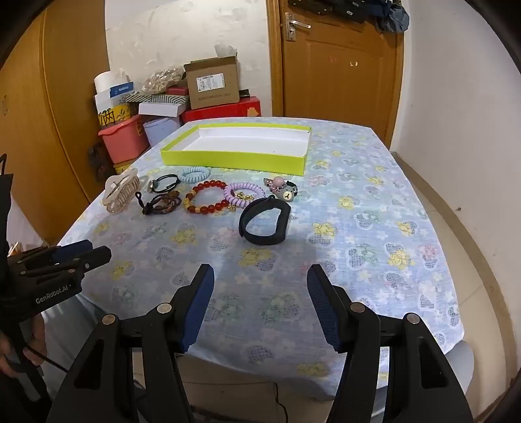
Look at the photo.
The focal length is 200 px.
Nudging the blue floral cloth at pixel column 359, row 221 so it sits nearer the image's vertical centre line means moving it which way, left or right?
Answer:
left
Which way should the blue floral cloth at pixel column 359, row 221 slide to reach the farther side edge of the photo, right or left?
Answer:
left
